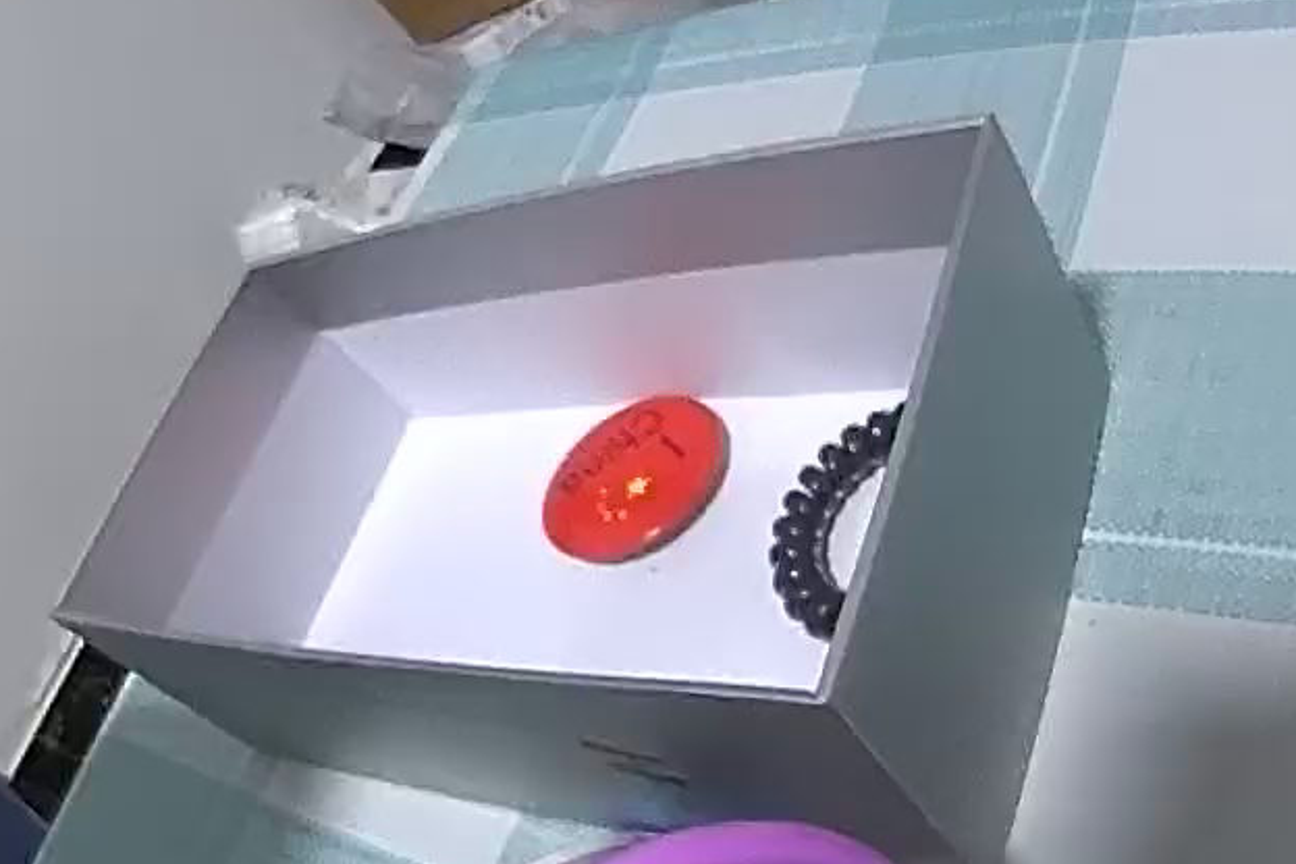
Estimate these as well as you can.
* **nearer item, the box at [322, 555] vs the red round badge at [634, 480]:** red round badge
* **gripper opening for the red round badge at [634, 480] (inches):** 1.6
